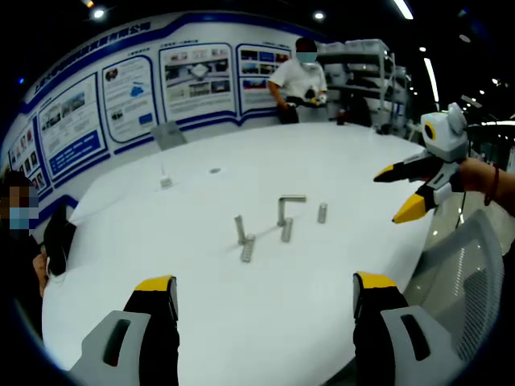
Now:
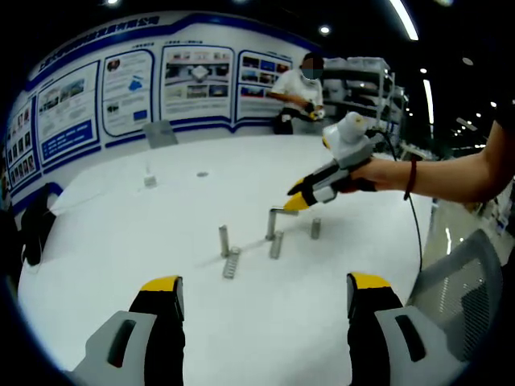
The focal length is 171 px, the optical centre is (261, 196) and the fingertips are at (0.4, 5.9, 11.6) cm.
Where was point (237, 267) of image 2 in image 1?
[252, 252]
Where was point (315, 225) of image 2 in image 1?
[321, 210]
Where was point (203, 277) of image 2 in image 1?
[222, 264]
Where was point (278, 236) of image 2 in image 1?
[288, 221]
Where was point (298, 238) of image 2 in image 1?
[308, 223]
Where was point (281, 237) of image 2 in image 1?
[291, 223]
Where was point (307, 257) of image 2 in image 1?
[316, 240]
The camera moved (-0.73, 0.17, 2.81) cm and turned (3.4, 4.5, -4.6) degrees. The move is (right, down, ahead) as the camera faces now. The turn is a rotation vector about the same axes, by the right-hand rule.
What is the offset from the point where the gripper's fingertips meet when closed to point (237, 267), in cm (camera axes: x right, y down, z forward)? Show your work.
Match in image 1: (252, 252)
Lens distortion: small
With the camera's turn undone = (252, 252) rotated by (-3.4, -4.5, 4.6) degrees = (233, 263)
Shift in x = 233 - 237 = -4 px, too small to triangulate
Depth by eye: about 23.6 cm
Right of the camera: about -3.6 cm
Down from the camera: about 10.5 cm
Offset = (right, down, depth) - fingertips = (-3.6, 10.5, 23.6) - (0.4, 5.9, 11.6) = (-4.0, 4.6, 12.0) cm
Between the fingers? no
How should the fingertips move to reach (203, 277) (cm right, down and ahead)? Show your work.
Match in image 1: (222, 264)
Lens distortion: too large to triangulate
Depth by eye: about 21.3 cm
Right of the camera: about -8.3 cm
Down from the camera: about 11.5 cm
Offset = (right, down, depth) - fingertips = (-8.3, 11.5, 21.3) - (0.4, 5.9, 11.6) = (-8.7, 5.6, 9.7) cm
Between the fingers? no
